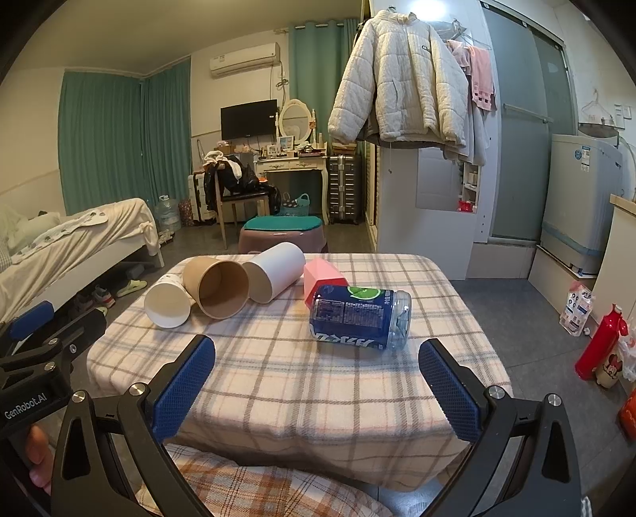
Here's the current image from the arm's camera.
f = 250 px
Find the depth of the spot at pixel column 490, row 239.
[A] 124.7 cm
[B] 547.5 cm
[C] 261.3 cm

A

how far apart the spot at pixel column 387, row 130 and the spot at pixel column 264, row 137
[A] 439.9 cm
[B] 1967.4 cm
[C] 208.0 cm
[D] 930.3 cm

C

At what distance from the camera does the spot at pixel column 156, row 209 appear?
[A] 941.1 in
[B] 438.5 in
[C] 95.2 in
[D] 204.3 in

C

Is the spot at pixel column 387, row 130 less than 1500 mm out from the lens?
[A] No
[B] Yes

B

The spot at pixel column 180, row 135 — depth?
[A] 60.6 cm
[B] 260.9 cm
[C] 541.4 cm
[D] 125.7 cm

B

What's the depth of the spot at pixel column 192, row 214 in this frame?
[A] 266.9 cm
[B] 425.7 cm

A

